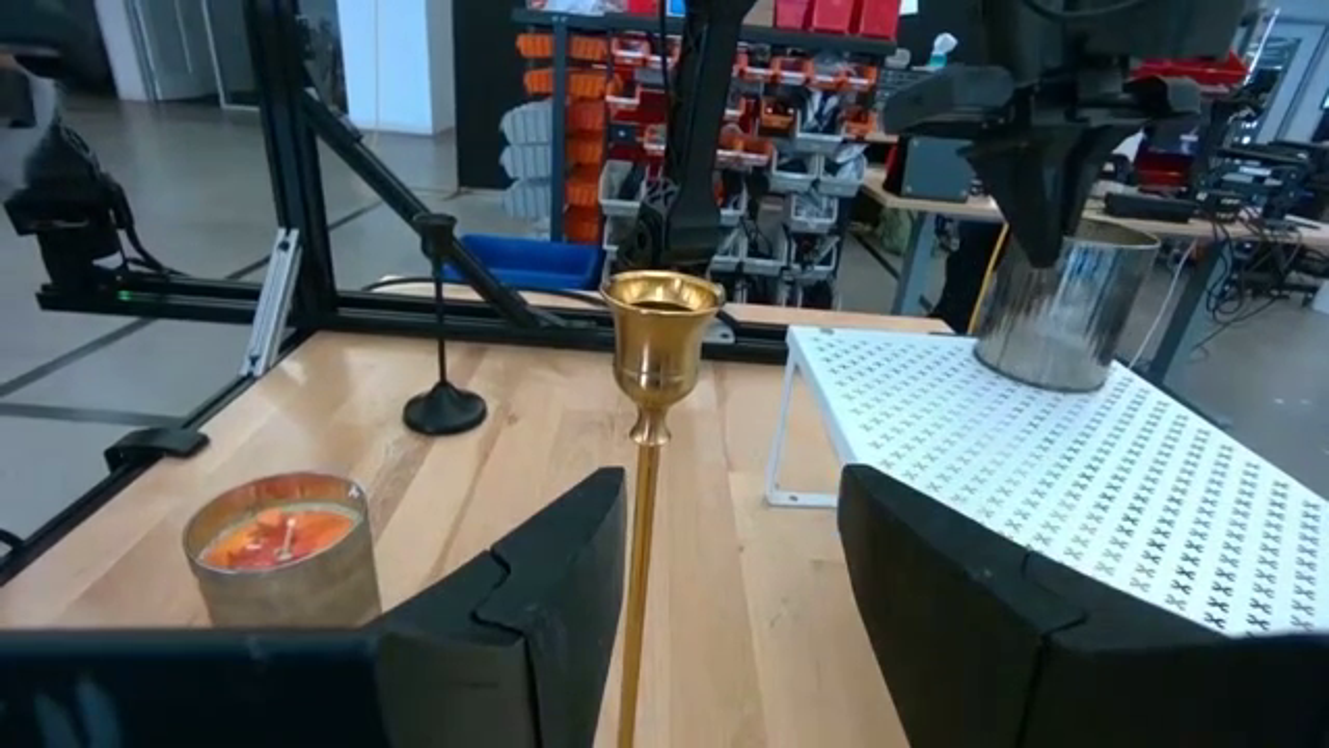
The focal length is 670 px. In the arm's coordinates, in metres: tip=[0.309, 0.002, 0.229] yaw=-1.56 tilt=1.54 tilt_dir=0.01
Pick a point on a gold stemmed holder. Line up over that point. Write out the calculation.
Gold stemmed holder: at (661, 302)
Spot straight below the gripper: below the image
Offset right in the image ≈ -0.013 m
Offset up in the image ≈ 0.077 m
Image right, in the arm's axes = (cos(yaw), sin(yaw)) = (cos(-1.56), sin(-1.56)) = (0.011, -1.000)
Image up, in the arm's axes = (-sin(yaw), cos(yaw)) = (1.000, 0.011)
Move = offset right × image right + offset up × image up = -0.013 × (0.011, -1.000) + 0.077 × (1.000, 0.011) = (0.077, 0.014) m
Goal = tip + move = (0.309, 0.002) + (0.077, 0.014) = (0.386, 0.016) m
Distance to move = √(0.077² + 0.014²) = 0.078 m
Already lined up (within 0.02 m)? 0.078 ≥ 0.02, so no
